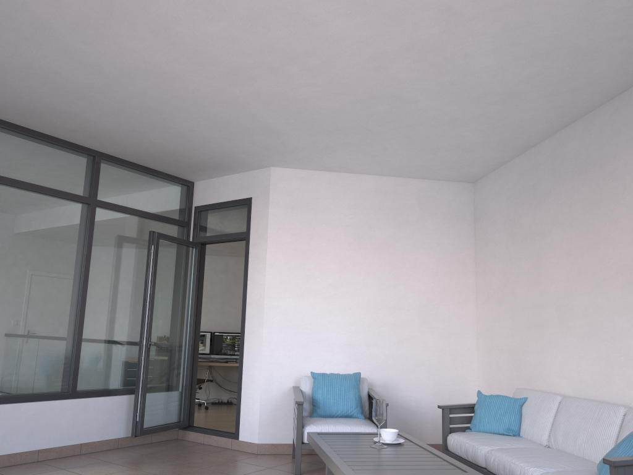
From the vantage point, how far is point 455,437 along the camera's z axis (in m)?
4.39

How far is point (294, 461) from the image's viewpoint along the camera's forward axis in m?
5.05

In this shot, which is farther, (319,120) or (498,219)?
(498,219)

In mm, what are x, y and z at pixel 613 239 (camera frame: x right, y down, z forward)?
(2109, 11, 3891)

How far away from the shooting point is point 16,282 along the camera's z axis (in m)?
4.77

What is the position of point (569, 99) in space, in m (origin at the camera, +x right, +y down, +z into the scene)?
(1.85, -1.01, 4.01)

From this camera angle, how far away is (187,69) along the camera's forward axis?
3750 mm

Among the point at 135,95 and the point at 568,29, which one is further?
the point at 135,95

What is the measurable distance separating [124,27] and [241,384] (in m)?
3.60

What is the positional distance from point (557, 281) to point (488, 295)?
3.94ft

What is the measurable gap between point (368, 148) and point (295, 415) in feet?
8.38

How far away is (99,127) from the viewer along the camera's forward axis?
485 centimetres

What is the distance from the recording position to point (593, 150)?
4.16 metres

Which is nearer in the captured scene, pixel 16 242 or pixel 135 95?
pixel 135 95

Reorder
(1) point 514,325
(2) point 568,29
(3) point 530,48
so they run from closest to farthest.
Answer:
(2) point 568,29, (3) point 530,48, (1) point 514,325

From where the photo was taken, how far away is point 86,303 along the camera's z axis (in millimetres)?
5287

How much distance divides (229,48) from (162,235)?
8.97 feet

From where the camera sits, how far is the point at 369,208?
5937mm

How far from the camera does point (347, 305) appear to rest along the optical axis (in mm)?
5709

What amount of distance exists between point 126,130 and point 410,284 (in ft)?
10.6

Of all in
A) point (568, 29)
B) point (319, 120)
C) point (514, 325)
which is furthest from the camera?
point (514, 325)

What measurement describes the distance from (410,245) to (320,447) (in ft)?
9.95

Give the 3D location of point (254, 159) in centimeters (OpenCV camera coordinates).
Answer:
(-64, -80, 562)
